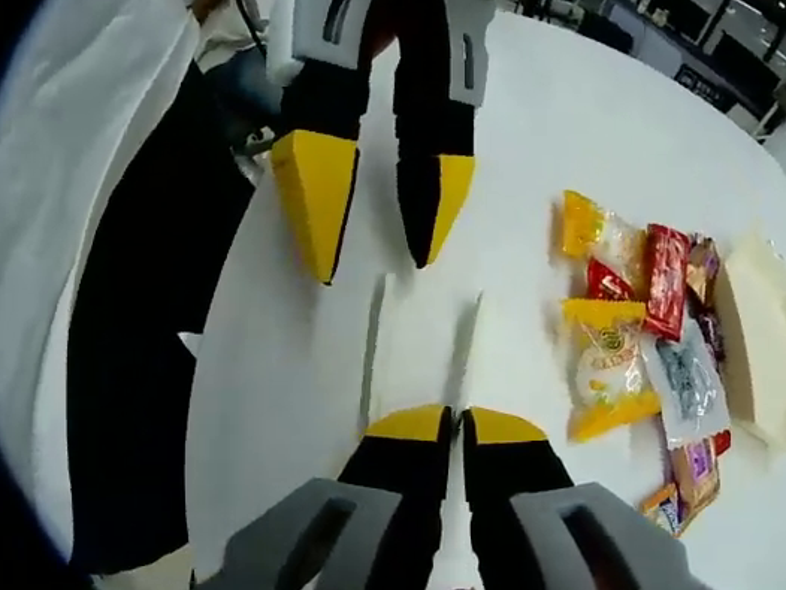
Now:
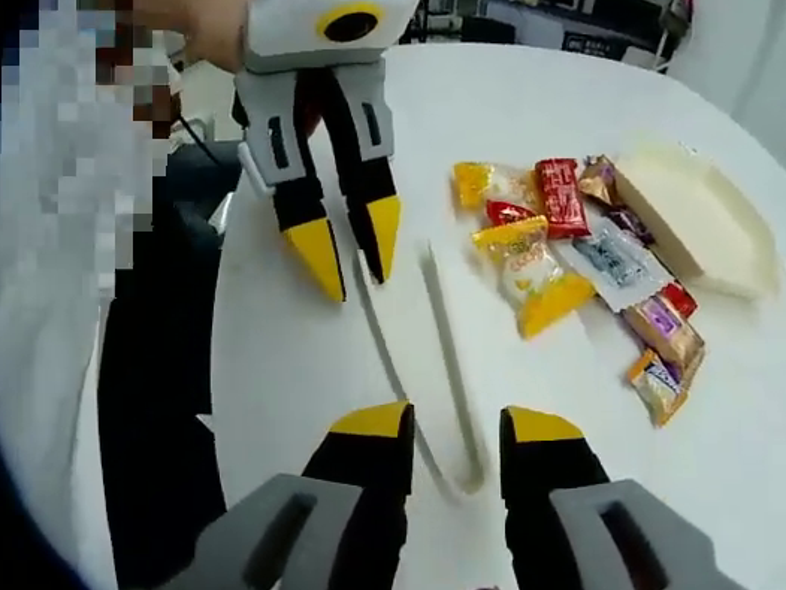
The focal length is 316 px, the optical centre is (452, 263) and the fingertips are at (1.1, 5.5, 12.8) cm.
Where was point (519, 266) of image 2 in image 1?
[603, 366]
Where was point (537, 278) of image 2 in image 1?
[614, 386]
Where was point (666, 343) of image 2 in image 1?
[692, 485]
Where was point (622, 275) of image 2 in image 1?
[689, 403]
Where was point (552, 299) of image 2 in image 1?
[618, 413]
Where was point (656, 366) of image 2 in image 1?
[671, 504]
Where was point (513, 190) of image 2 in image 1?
[621, 253]
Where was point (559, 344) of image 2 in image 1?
[600, 454]
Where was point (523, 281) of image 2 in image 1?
[599, 383]
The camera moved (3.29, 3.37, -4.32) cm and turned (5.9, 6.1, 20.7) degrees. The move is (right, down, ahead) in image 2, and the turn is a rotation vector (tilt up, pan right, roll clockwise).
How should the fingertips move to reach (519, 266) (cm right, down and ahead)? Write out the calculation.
Match in image 1: (603, 366)
Lens distortion: too large to triangulate
Depth by eye ≈ 17.4 cm
Right of the camera = (x − centre x) × depth / focal length = (519 − 452) × 17.4 / 316 = 3.7 cm
Down from the camera = (y − centre y) × depth / focal length = (266 − 263) × 17.4 / 316 = 0.2 cm
From the fingertips = (right, down, depth) − fingertips = (3.7, 0.2, 17.4) − (1.1, 5.5, 12.8) = (2.6, -5.3, 4.6) cm
Between the fingers? no
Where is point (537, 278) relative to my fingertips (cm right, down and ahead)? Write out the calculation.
Match in image 1: (614, 386)
Lens distortion: too large to triangulate
Depth by eye ≈ 17.0 cm
Right of the camera = (x − centre x) × depth / focal length = (537 − 452) × 17.0 / 316 = 4.6 cm
Down from the camera = (y − centre y) × depth / focal length = (278 − 263) × 17.0 / 316 = 0.8 cm
From the fingertips = (right, down, depth) − fingertips = (4.6, 0.8, 17.0) − (1.1, 5.5, 12.8) = (3.5, -4.7, 4.2) cm
Between the fingers? no
